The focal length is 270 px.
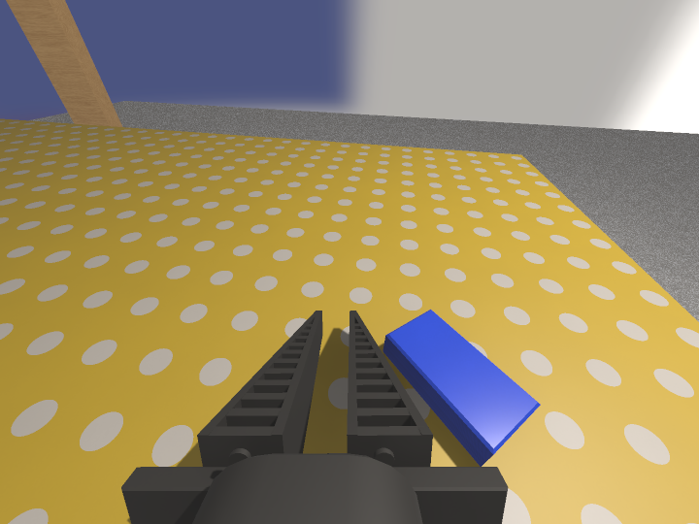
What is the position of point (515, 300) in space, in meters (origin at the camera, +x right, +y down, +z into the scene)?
(0.118, 0.027, 0.196)

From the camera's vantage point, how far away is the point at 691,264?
1394 mm

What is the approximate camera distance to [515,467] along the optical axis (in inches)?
4.64

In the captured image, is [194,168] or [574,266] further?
[194,168]

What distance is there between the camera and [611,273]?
0.728 ft

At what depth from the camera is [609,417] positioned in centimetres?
13.5

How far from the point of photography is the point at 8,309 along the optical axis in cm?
17.9

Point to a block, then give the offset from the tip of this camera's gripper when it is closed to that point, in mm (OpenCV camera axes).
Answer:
(459, 384), offset (59, 21, -37)

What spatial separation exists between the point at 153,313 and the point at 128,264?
0.068 m

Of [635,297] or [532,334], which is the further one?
[635,297]

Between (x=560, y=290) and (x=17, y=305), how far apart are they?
14.90 inches

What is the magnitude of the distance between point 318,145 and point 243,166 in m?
0.148

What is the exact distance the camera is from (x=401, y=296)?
0.196 meters

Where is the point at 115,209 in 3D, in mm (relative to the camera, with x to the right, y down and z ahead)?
(-244, -55, 285)

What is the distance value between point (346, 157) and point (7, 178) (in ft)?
1.419

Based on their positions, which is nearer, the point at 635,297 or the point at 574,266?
the point at 635,297

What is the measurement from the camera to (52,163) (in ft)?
1.249

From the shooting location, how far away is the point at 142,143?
46.3 centimetres
